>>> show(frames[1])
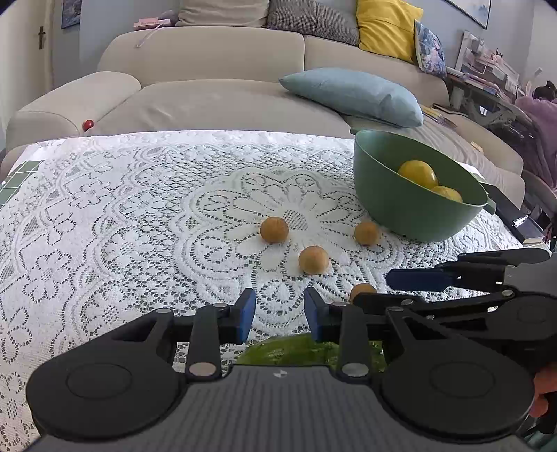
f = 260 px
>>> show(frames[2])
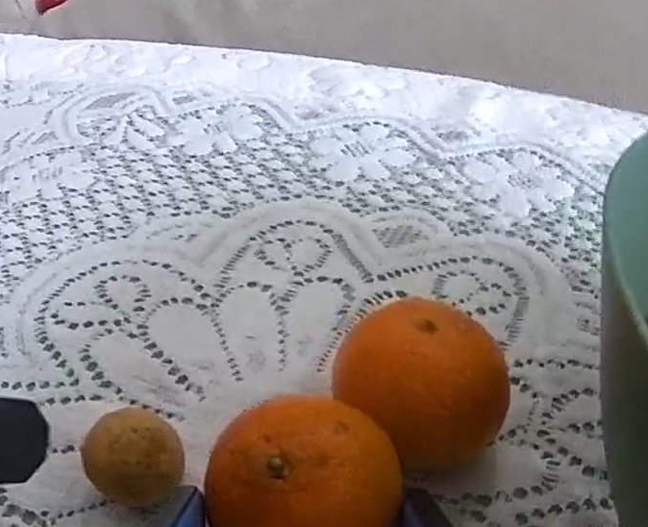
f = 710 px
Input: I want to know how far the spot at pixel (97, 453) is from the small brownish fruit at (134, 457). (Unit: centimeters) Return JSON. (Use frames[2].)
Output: {"estimate_cm": 1.1}
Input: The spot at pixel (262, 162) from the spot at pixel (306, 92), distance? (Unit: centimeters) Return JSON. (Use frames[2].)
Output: {"estimate_cm": 8.2}
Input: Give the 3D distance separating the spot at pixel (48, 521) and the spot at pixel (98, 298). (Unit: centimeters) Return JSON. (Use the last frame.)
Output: {"estimate_cm": 9.7}
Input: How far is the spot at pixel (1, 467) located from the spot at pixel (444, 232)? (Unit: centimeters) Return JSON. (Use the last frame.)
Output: {"estimate_cm": 19.7}
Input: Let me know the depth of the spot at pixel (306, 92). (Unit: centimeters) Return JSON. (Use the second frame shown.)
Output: {"estimate_cm": 39.8}
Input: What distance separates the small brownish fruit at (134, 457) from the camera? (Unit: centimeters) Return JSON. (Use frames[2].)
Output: {"estimate_cm": 17.4}
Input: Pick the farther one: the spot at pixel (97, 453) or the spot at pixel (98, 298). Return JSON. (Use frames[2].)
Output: {"estimate": "spot at pixel (98, 298)"}
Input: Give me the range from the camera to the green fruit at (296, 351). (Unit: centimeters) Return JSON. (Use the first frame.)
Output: {"estimate_cm": 13.4}
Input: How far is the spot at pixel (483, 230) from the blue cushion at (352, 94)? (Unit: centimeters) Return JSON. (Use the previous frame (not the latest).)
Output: {"estimate_cm": 53.3}
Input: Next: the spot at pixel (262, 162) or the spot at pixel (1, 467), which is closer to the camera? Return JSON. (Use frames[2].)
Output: {"estimate": "spot at pixel (1, 467)"}
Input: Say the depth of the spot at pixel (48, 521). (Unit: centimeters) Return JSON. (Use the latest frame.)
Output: {"estimate_cm": 17.6}
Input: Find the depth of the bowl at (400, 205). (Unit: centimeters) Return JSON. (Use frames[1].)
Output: {"estimate_cm": 25.1}
